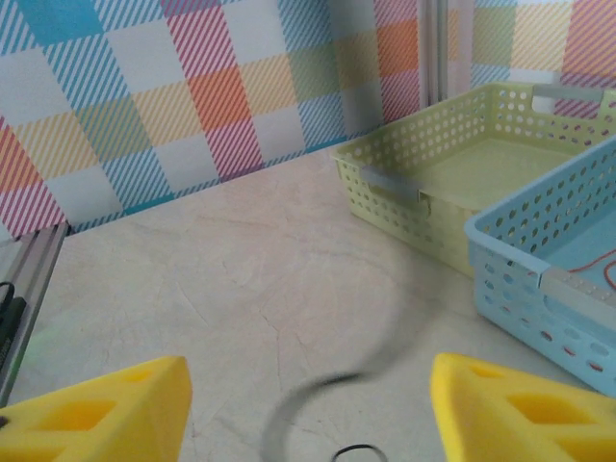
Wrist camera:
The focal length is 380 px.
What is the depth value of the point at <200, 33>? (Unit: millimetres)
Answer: Around 575 millimetres.
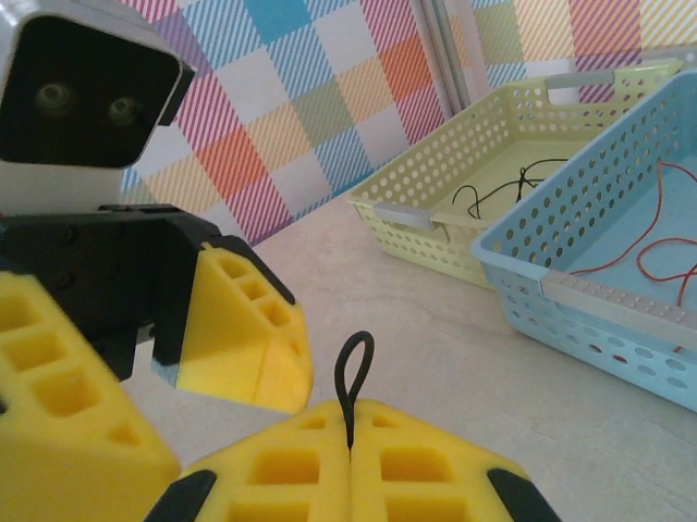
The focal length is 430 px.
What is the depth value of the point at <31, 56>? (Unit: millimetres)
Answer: Around 98 millimetres.
